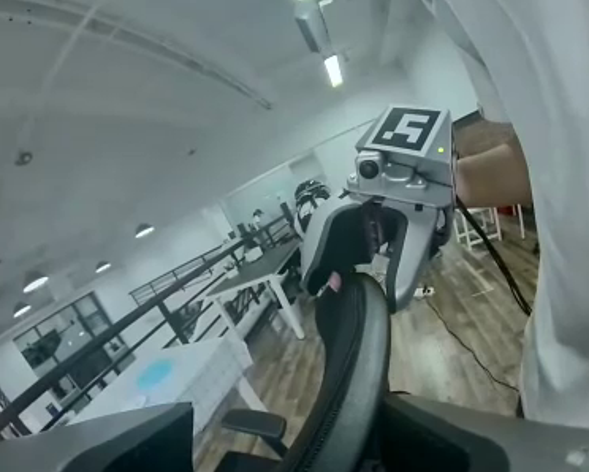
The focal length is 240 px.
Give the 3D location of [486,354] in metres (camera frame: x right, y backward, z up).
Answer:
(1.118, -1.065, -0.625)

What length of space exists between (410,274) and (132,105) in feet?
12.849

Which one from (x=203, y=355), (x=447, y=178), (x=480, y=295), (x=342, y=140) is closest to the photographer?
(x=447, y=178)

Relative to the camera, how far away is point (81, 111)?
220.1 cm

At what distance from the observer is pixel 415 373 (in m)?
1.196

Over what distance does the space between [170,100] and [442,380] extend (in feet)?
14.573

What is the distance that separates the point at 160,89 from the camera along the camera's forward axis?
284.7cm

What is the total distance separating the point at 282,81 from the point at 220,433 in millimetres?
5146

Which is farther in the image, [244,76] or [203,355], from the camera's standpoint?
[244,76]

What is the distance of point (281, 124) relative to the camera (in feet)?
16.558

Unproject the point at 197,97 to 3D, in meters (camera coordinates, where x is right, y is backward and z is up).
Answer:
(-1.515, -3.521, 2.284)

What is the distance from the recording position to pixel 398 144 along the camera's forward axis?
20.2 centimetres

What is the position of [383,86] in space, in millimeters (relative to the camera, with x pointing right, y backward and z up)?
(1762, -4371, 2991)

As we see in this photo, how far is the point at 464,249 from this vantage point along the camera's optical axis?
91.42 inches

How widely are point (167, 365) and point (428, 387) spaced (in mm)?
1391

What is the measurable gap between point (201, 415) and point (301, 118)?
17.384 ft

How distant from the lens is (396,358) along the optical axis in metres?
1.377

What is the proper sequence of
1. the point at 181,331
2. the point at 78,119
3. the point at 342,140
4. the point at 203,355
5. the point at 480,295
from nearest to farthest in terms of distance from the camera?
1. the point at 203,355
2. the point at 480,295
3. the point at 181,331
4. the point at 78,119
5. the point at 342,140

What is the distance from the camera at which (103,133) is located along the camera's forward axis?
110.80 inches

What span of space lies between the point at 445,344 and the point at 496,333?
0.329 meters

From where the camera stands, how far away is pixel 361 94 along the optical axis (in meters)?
4.531

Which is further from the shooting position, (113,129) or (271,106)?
(271,106)

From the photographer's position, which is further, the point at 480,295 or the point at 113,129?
the point at 113,129
